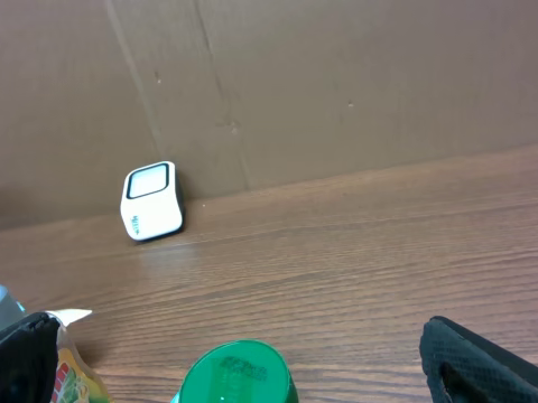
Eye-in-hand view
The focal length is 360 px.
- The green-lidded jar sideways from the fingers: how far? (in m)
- 0.005 m left to line up with the green-lidded jar.
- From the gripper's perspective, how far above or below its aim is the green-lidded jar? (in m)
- Offset is 0.108 m down.
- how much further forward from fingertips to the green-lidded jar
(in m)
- That'd be 0.077 m.
